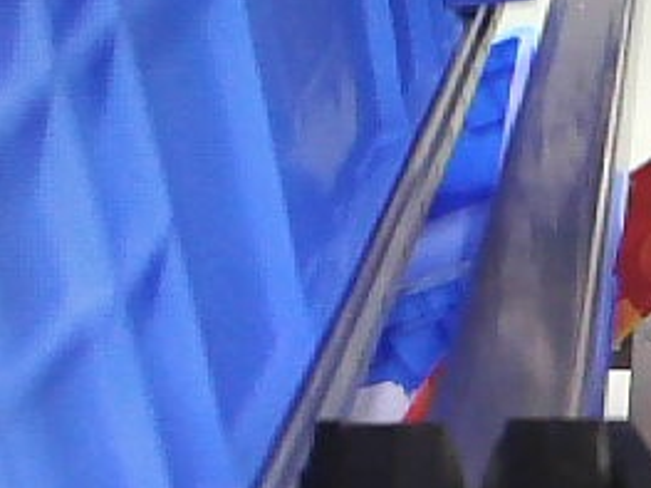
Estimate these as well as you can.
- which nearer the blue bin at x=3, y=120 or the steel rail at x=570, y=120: The blue bin
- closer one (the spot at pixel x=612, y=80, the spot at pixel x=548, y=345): The spot at pixel x=548, y=345
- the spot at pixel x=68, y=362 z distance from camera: 24.0cm
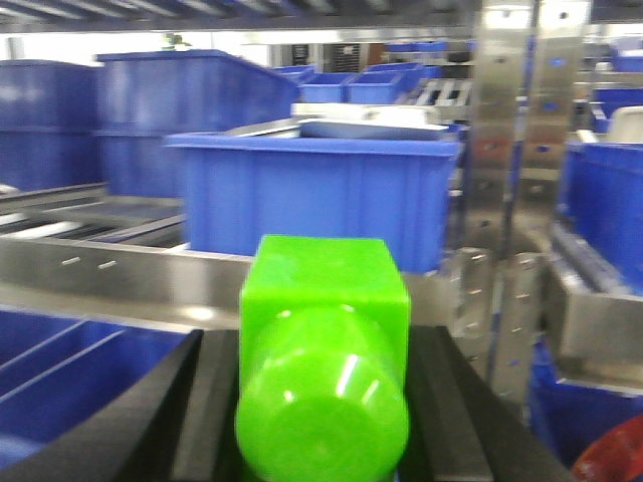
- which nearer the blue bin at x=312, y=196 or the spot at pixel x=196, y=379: The spot at pixel x=196, y=379
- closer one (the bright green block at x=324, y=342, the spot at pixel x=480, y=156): The bright green block at x=324, y=342
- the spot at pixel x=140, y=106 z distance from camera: 101.7cm
